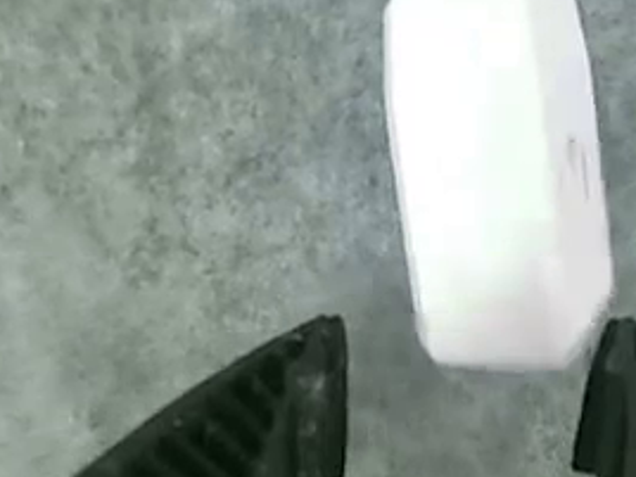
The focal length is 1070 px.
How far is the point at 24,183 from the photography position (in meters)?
0.164

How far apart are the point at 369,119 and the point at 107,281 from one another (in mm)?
50

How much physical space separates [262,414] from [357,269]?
6.6 cm

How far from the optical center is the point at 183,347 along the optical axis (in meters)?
0.172

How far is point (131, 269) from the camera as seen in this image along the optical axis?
0.170 m

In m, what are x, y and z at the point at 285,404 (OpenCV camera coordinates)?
(-0.003, 0.018, 0.118)

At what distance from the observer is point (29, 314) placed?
166 mm

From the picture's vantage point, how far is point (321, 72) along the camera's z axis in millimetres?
176

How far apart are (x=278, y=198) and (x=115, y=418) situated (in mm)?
42

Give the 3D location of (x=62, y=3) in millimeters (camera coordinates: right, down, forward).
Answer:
(-38, -35, 161)

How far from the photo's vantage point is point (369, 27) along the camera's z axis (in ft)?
0.582

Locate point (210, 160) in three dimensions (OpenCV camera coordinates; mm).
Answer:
(-17, -13, 173)

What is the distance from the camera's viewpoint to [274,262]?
0.580ft

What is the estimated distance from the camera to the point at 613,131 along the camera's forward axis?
20.0cm

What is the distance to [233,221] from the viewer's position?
174mm
